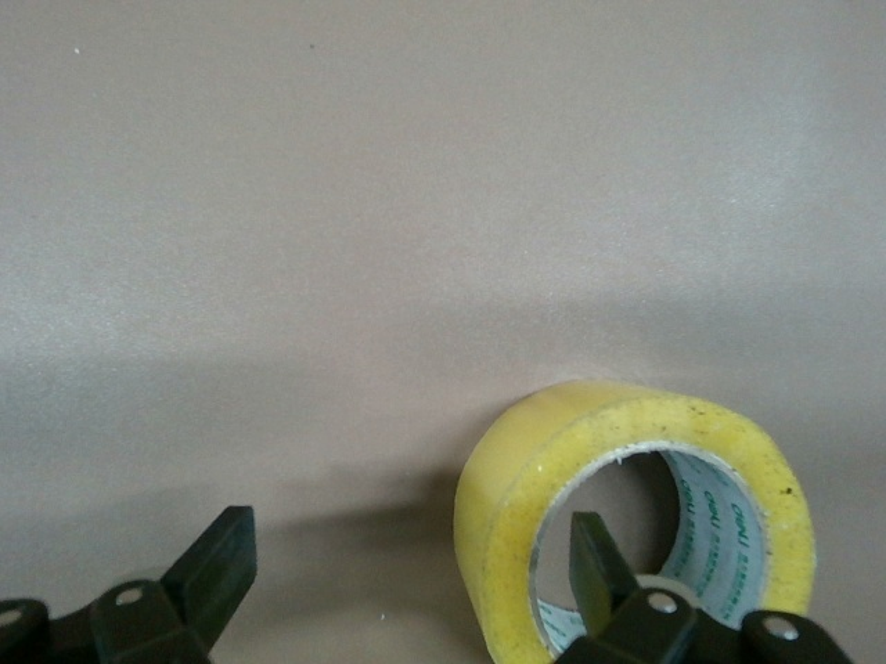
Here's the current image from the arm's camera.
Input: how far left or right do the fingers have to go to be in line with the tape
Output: Approximately 0.107 metres right.
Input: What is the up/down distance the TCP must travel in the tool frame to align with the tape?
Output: 0.009 metres down relative to the gripper axis.
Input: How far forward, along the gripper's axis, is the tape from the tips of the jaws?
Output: Looks like 0.009 metres.
